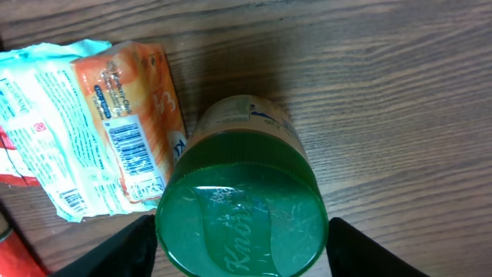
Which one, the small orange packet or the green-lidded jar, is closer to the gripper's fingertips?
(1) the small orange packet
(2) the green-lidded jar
(2) the green-lidded jar
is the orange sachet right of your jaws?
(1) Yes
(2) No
(2) No
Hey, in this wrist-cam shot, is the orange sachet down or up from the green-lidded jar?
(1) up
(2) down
(1) up
